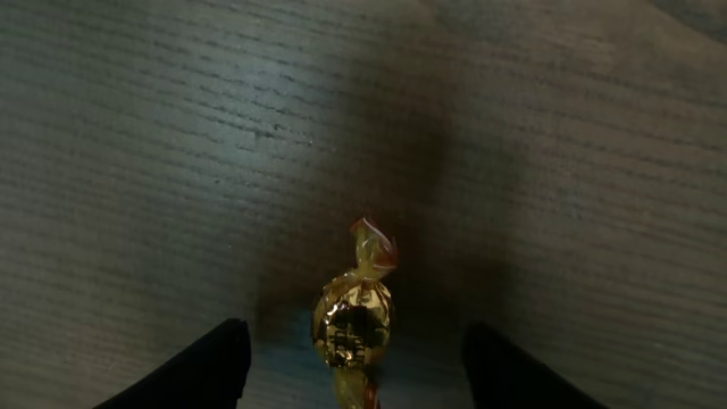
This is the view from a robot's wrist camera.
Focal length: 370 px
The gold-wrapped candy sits 0.016 m from the gripper's fingertips.
